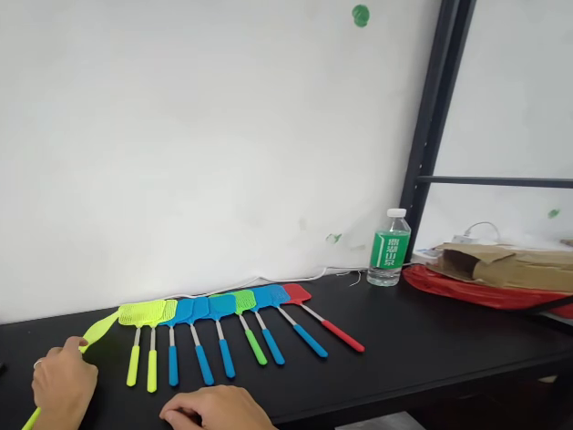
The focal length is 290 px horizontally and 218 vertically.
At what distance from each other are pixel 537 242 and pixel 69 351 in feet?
3.903

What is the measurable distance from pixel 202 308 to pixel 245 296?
108 millimetres

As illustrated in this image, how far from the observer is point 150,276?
589mm

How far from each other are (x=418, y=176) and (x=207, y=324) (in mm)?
630

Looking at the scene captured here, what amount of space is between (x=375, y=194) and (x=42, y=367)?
2.599 ft

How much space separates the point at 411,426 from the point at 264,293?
890mm

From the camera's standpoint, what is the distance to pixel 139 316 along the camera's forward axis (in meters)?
0.504

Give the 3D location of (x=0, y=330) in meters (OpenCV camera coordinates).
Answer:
(-0.598, 0.315, 0.434)

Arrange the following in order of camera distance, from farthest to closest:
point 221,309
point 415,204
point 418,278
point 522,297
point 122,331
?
point 415,204 → point 418,278 → point 522,297 → point 221,309 → point 122,331

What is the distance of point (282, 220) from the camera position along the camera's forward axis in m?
0.710

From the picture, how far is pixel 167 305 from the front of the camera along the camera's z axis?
56.3 centimetres

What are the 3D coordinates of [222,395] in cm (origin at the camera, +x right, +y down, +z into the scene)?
(-6.6, 26.6, 27.8)

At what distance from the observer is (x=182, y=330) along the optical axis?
0.474 metres

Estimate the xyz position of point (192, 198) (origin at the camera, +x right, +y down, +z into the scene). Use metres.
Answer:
(-0.203, -0.049, 0.613)

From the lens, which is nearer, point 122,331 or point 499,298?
point 122,331

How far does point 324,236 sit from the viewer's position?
77.6 cm

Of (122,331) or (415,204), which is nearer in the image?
(122,331)

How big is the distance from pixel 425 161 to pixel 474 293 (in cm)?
38.2

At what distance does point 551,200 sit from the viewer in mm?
1125

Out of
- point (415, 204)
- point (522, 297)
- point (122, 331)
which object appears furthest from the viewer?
point (415, 204)

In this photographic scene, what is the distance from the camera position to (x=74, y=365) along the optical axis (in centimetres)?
28.8

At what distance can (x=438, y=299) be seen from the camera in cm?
67.8
